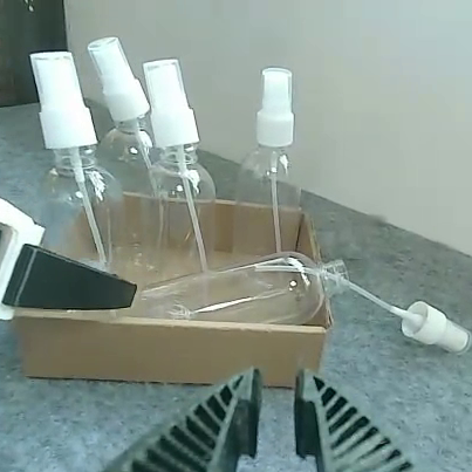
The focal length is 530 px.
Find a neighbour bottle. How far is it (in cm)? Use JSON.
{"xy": [124, 149], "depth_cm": 32.3}
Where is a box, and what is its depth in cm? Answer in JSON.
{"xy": [101, 346], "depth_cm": 25.9}
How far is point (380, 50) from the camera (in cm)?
43.8
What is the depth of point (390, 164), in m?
0.47
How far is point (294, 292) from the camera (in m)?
0.28
